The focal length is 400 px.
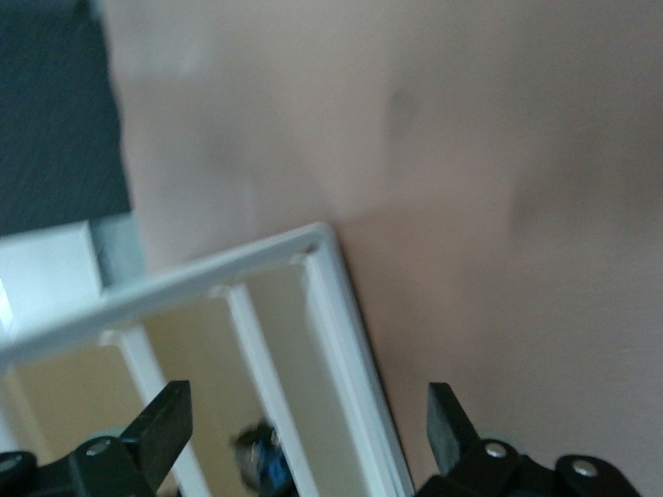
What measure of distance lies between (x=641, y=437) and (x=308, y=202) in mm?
258

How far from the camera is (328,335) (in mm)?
318

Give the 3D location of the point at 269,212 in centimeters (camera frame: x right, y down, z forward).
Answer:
(-6.1, -3.8, 37.7)

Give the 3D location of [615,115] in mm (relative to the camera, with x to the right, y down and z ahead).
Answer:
(120, -59, 170)

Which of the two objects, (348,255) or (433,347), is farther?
(348,255)

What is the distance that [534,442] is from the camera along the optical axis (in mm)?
242

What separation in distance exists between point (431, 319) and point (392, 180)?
3.84 inches

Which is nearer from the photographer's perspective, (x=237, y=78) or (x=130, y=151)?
(x=237, y=78)

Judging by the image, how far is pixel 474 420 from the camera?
0.886 ft

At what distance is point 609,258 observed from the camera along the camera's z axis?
0.186m

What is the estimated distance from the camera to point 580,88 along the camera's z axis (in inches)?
6.94

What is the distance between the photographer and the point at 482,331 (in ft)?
0.811

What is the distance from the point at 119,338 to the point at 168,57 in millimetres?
348

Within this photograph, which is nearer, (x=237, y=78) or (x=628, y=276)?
(x=628, y=276)

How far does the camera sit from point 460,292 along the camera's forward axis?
9.87 inches

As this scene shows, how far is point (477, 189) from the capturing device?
224 mm

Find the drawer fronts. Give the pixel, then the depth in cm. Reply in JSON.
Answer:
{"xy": [310, 342], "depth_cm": 33.8}

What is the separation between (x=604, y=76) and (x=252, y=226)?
31.2cm
